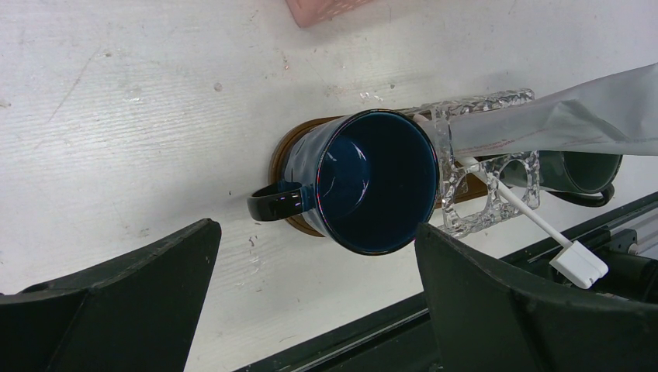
Question: Can you tell how far point x=25, y=61 is from the camera, in metres? A rough figure will do. Leave out the unit.
Answer: 0.22

Question: Of the white toothbrush at x=543, y=225 and the green mug at x=583, y=172, which has the smaller depth?
Answer: white toothbrush

Question: distance the white toothbrush at x=543, y=225 and the white tube at x=574, y=120
Report lengths in metres. A rough figure will do. Leave out the unit.
Answer: 0.11

Question: Depth comparison between the blue mug at x=372, y=182 and point x=635, y=269: which is farther?
Answer: point x=635, y=269

Question: Which sits in front relative to the camera, the white tube at x=574, y=120 or point x=311, y=115?
Answer: white tube at x=574, y=120

Question: Checking: how far is point x=25, y=61 from the blue mug at x=372, y=182, in metres? A rough figure will do. Leave out the unit.
Answer: 0.26

Question: Between point x=124, y=355 and the green mug at x=583, y=172, what's the distance, in metres? A rough figure will do. Leave out the unit.
Answer: 0.35

